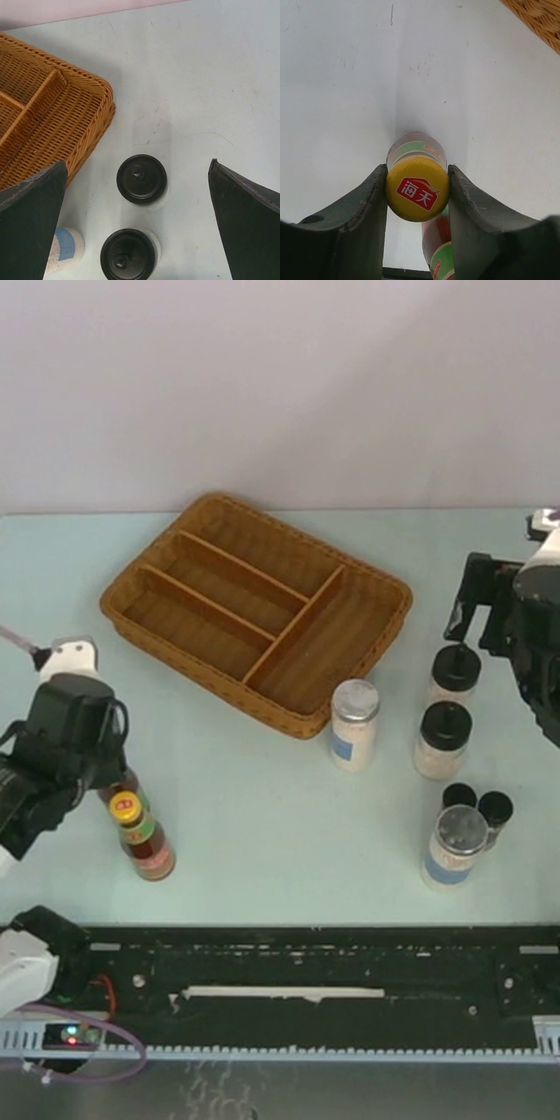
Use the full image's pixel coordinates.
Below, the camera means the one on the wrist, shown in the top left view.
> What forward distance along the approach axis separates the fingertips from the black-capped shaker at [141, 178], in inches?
3 inches
